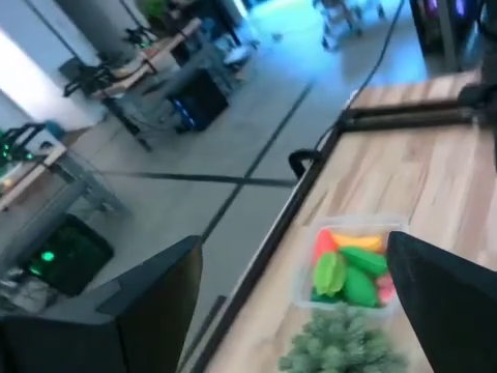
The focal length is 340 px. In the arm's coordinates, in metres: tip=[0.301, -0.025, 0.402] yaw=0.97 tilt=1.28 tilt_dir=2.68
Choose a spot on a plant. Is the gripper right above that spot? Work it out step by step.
Plant: pixel (335, 347)
Spot straight below the gripper: below the picture
Offset right in the picture ≈ -0.055 m
Offset up in the picture ≈ 0.102 m
Picture right, in the arm's axes = (cos(yaw), sin(yaw)) = (cos(0.97), sin(0.97)) = (0.565, 0.825)
Picture up, in the arm's axes = (-sin(yaw), cos(yaw)) = (-0.825, 0.565)
Move = offset right × picture right + offset up × picture up = -0.055 × (0.565, 0.825) + 0.102 × (-0.825, 0.565) = (-0.115, 0.012) m
Target = tip + move = (0.301, -0.025) + (-0.115, 0.012) = (0.186, -0.013) m
Distance to move = √((-0.115)² + 0.012²) = 0.116 m
Lined up (within 0.02 m)? 0.116 ≥ 0.02, so no
